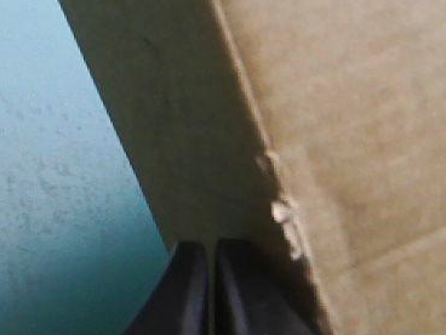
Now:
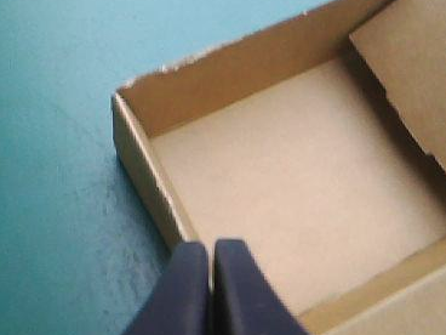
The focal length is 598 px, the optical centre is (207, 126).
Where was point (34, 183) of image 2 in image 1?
out of view
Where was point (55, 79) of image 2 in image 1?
out of view
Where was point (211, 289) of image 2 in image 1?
on the gripper
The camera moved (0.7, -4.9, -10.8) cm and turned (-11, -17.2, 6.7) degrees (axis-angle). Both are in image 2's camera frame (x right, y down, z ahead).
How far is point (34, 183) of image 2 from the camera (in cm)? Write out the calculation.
Match in image 1: out of view, so can't triangulate
Estimated depth ≈ 45.7 cm
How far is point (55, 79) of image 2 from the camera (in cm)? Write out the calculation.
Match in image 1: out of view, so can't triangulate
Estimated depth ≈ 49.3 cm
